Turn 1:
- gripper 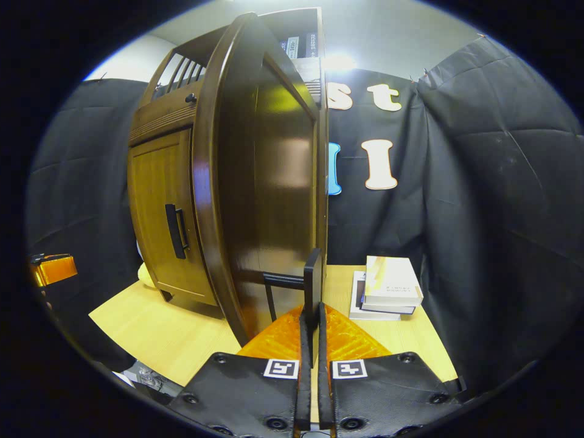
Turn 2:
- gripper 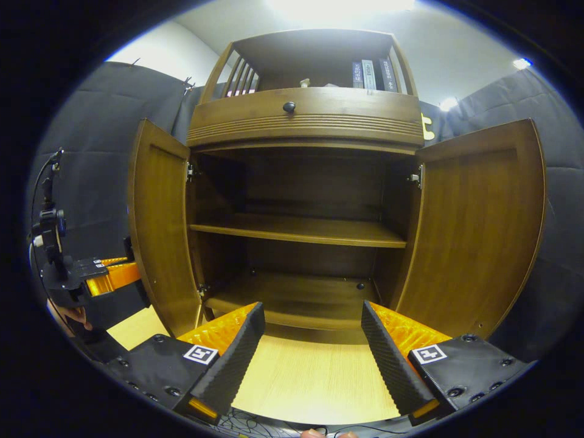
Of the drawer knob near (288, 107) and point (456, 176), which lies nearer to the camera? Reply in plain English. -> In this photo, of the drawer knob near (288, 107) and point (456, 176), the one closer to the camera is point (456, 176).
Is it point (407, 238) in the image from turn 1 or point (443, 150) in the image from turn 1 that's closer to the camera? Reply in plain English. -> Weighing point (407, 238) in the image from turn 1 against point (443, 150) in the image from turn 1 for camera distance, the nearer is point (443, 150) in the image from turn 1.
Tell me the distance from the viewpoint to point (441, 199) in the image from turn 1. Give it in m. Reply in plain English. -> The camera sees point (441, 199) in the image from turn 1 at a depth of 0.718 meters.
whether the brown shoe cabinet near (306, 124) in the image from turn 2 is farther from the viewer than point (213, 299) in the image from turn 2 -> no
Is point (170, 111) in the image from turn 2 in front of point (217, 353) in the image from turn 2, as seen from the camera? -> no
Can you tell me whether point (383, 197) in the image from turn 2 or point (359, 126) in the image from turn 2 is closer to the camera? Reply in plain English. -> Depth-wise, of point (383, 197) in the image from turn 2 and point (359, 126) in the image from turn 2, the nearer is point (359, 126) in the image from turn 2.
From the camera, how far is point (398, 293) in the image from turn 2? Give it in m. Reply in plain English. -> Point (398, 293) in the image from turn 2 appears at a camera distance of 0.367 meters.
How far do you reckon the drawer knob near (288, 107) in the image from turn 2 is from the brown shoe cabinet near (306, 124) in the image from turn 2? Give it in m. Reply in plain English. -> The distance from the drawer knob near (288, 107) in the image from turn 2 to the brown shoe cabinet near (306, 124) in the image from turn 2 is 0.057 meters.
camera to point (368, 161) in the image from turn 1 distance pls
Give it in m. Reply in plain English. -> Looking through the camera, point (368, 161) in the image from turn 1 is about 0.885 meters away.
